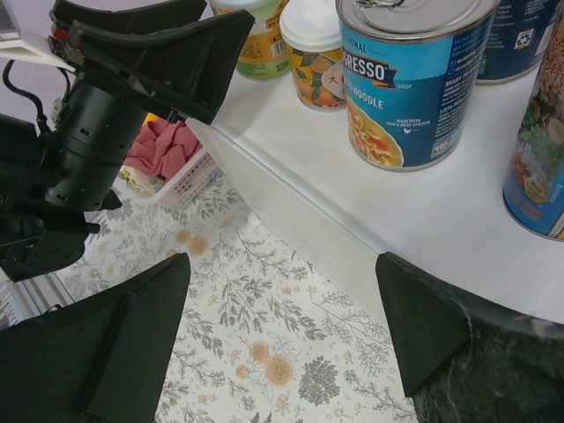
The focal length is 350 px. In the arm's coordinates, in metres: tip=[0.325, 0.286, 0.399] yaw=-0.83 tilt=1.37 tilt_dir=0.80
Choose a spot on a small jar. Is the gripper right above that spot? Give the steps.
Small jar: pixel (308, 21)
Spot straight below the gripper: (359, 356)
Offset right in the picture ≈ 0.013 m, ignoring height (the point only appears left of the landing spot because of the viewpoint)
Offset up in the picture ≈ 0.186 m
Picture right, in the arm's axes = (cos(yaw), sin(yaw)) = (cos(-0.83), sin(-0.83)) = (0.675, -0.738)
Picture up, in the arm's axes = (-sin(yaw), cos(yaw)) = (0.738, 0.675)
Move = offset right · picture right + offset up · picture up = 0.013 · (0.675, -0.738) + 0.186 · (0.738, 0.675) = (0.146, 0.116) m
New position = tip + move = (0.325, 0.286) + (0.146, 0.116) = (0.471, 0.402) m
Distance to move = √(0.146² + 0.116²) = 0.186 m
Lined up (within 0.02 m)? 0.186 ≥ 0.02, so no
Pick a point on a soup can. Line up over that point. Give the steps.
Soup can: pixel (411, 52)
Spot straight below the gripper: (359, 356)
Offset right in the picture ≈ 0.069 m
Offset up in the picture ≈ 0.099 m
Picture right, in the arm's axes = (cos(yaw), sin(yaw)) = (cos(-0.83), sin(-0.83)) = (0.675, -0.738)
Picture up, in the arm's axes = (-sin(yaw), cos(yaw)) = (0.738, 0.675)
Move = offset right · picture right + offset up · picture up = 0.069 · (0.675, -0.738) + 0.099 · (0.738, 0.675) = (0.120, 0.016) m
New position = tip + move = (0.325, 0.286) + (0.120, 0.016) = (0.445, 0.302) m
Distance to move = √(0.120² + 0.016²) = 0.121 m
Lined up before moving (within 0.02 m)? 0.121 ≥ 0.02, so no
